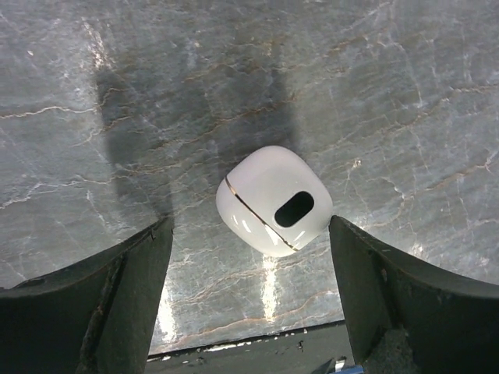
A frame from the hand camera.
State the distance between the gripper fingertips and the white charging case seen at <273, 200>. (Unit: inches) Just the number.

1.0

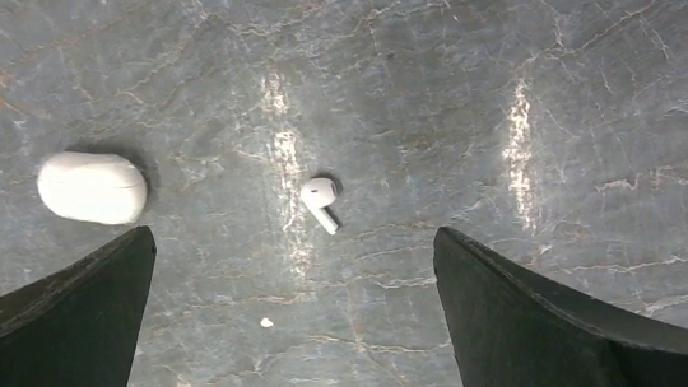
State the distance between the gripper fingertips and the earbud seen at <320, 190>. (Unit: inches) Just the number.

4.1

